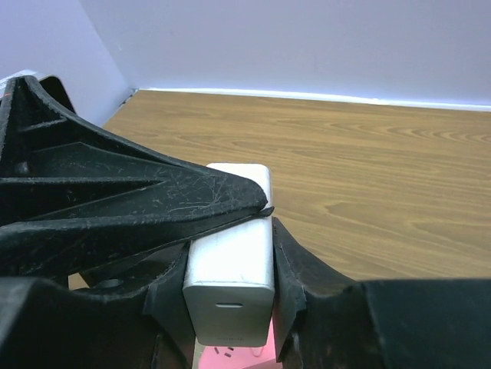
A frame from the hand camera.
the white plug block breadth:
3 centimetres
the white plug block depth (from camera):
9 centimetres
